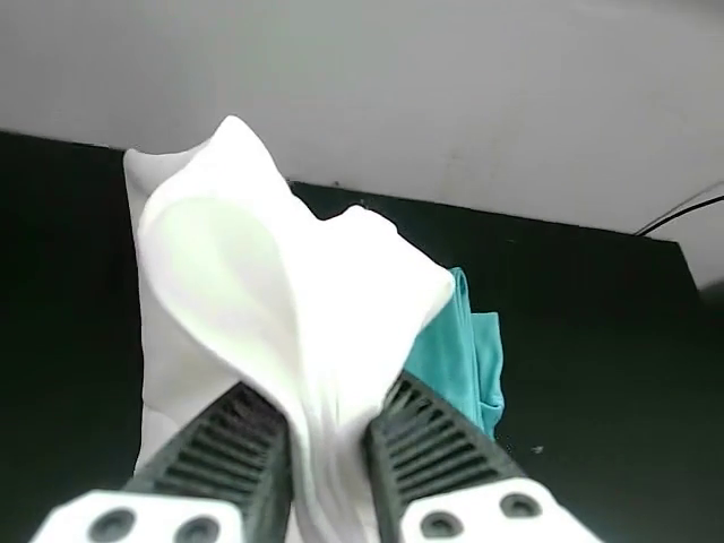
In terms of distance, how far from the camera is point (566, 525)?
2.88 inches

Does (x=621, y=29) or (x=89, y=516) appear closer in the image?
(x=89, y=516)

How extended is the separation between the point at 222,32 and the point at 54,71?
0.375 feet

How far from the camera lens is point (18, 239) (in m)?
0.330

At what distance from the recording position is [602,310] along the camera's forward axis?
0.415 meters

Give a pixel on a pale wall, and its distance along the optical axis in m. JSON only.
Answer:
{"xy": [453, 102], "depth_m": 0.335}

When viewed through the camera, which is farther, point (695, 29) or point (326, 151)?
point (326, 151)

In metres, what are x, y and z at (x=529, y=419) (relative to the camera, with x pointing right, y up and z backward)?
(0.120, -0.107, -0.355)

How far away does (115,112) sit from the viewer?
1.141ft

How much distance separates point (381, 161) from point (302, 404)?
30.3cm

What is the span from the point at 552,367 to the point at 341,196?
20.5 cm

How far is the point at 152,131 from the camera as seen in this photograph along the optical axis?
363 millimetres

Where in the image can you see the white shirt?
(260,272)

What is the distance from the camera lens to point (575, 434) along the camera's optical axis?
358mm

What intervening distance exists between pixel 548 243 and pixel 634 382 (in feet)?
0.411

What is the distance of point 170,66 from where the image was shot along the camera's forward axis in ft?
1.030

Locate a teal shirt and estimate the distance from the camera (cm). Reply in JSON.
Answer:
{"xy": [466, 339], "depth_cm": 28.2}

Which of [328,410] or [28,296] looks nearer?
[328,410]

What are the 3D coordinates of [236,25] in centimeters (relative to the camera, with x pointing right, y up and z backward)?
(-6.6, 13.4, -28.9)

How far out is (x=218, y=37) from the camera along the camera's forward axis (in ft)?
0.973
